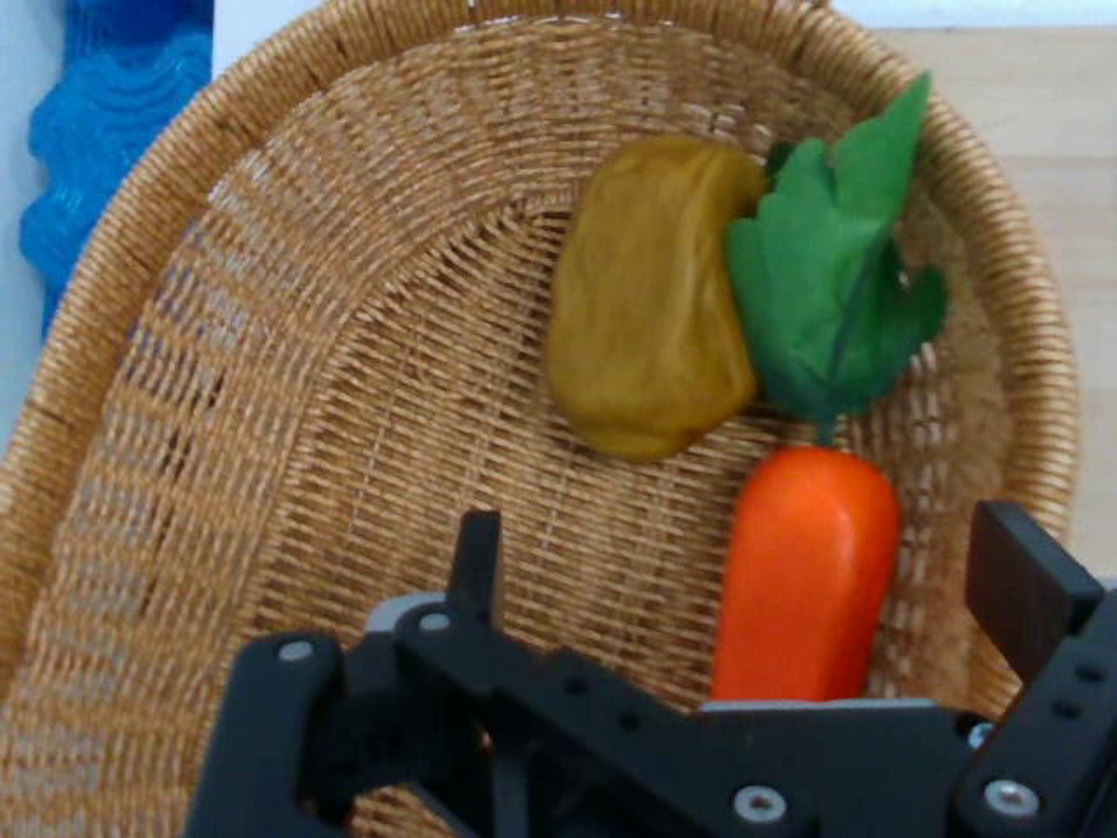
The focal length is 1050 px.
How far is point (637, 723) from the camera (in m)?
0.11
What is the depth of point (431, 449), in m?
0.34
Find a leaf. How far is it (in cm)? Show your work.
Position in the image: (835, 323)
Edge pixels: (726, 264), (898, 249)
Size in the image = sqrt((898 - 726)^2 + (264 - 249)^2) = 173 px
Real size: about 4.9 cm
Depth = focal length * real size / size in the image = 1050 * 4.9 / 173 = 29.7 cm
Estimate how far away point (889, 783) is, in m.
0.10
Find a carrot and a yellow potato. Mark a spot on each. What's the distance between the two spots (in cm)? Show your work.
Carrot: at (815, 528), depth: about 26.4 cm
Yellow potato: at (650, 367), depth: about 27.9 cm
Offset in the image plane: about 5.7 cm
Depth offset = 27.9 - 26.4 = 1.5 cm
Total distance = sqrt(offset in the image plane^2 + depth offset^2) = sqrt(5.7^2 + 1.5^2) = 5.9 cm
